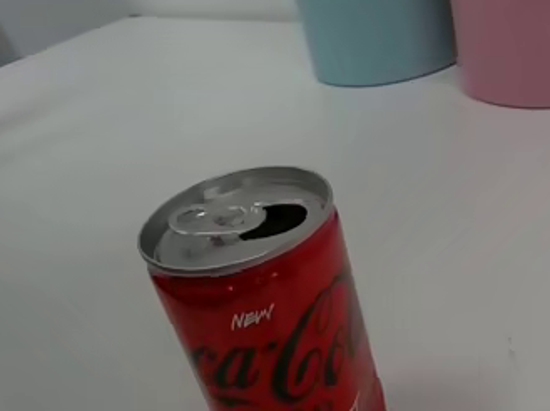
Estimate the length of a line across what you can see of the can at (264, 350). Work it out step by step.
Physical size: about 4.8 cm
Opposite edges: (194, 369), (363, 324)
Apparent size = sqrt((363 - 194)^2 + (369 - 324)^2) = 175 px
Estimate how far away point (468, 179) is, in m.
0.380
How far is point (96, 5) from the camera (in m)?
1.114
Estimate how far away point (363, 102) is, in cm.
51.7
